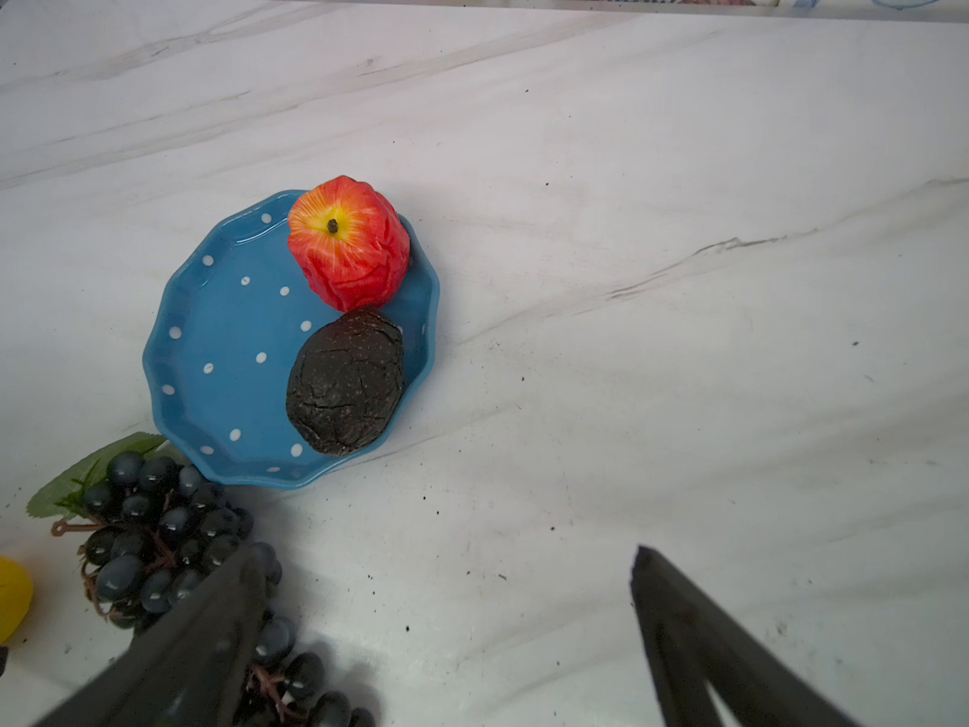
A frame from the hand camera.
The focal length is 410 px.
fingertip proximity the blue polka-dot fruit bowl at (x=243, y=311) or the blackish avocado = The blackish avocado.
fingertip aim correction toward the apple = 5 centimetres to the left, then 4 centimetres up.
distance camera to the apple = 22 centimetres.
